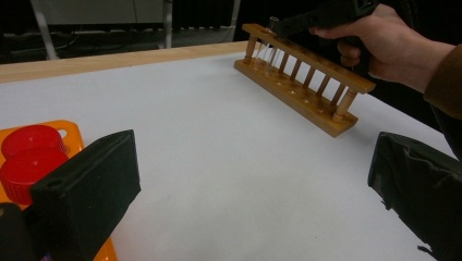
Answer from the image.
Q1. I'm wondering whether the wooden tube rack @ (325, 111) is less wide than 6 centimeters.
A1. No

